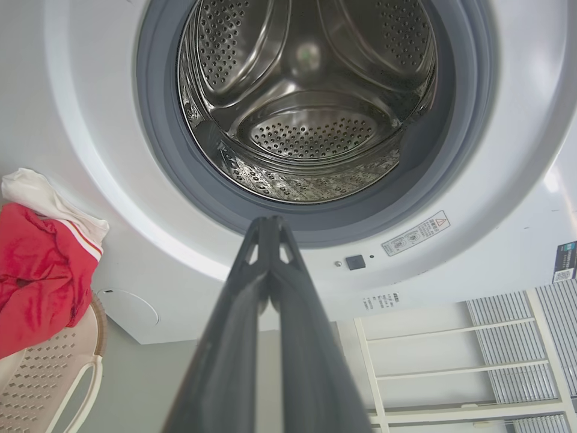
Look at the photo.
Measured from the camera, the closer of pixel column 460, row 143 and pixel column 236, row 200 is pixel column 460, row 143.
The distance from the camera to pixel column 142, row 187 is 14.4 inches.
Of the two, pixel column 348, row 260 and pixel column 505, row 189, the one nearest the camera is pixel column 505, row 189.
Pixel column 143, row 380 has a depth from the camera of 23.5 inches.
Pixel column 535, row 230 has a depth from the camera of 13.0 inches.
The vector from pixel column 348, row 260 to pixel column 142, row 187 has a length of 11.3 inches.
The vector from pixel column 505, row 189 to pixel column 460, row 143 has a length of 3.0 inches.
